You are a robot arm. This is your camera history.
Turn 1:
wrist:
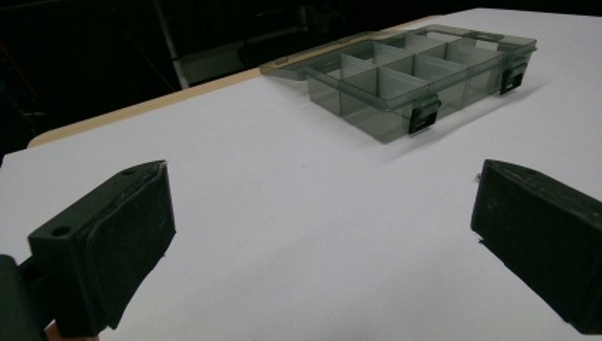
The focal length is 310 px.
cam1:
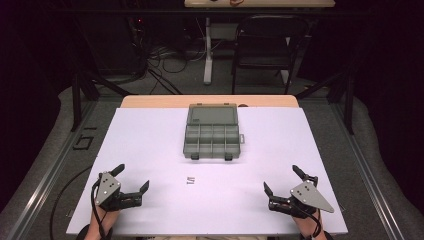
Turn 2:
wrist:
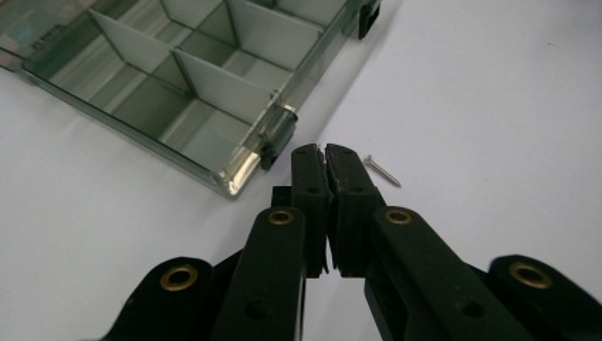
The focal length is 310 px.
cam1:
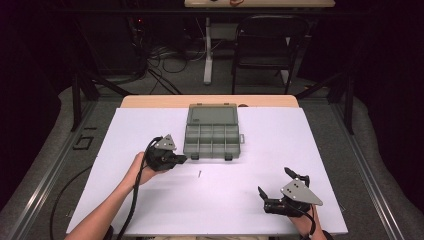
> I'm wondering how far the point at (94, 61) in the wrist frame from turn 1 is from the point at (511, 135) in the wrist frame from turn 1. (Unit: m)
1.788 m
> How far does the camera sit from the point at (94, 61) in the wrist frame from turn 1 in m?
1.493 m
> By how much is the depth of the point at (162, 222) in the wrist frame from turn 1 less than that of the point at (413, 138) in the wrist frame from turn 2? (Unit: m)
0.100 m
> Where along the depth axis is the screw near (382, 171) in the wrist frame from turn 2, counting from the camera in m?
0.174 m
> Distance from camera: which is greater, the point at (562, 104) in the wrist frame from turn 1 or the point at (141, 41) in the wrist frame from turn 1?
The point at (141, 41) in the wrist frame from turn 1
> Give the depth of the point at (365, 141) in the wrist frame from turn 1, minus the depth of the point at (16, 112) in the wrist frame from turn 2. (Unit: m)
0.075 m
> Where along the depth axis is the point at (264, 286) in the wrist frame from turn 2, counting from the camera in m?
0.053 m
